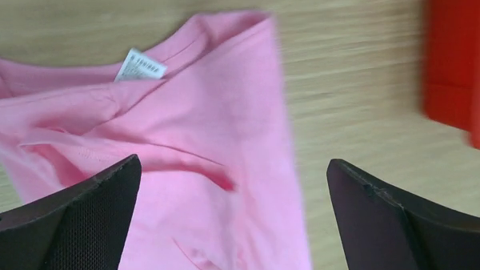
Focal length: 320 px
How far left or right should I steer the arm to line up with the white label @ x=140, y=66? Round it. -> Close to 8 cm to the left.
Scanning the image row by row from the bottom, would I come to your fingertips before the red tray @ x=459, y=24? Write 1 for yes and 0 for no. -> 1.
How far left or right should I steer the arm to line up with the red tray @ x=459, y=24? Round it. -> Close to 21 cm to the right.
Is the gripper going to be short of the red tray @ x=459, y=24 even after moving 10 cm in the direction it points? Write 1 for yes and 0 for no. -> 1
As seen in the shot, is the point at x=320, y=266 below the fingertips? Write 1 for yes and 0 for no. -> 1.
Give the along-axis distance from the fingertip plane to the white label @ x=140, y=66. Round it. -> The white label @ x=140, y=66 is 11 cm ahead.
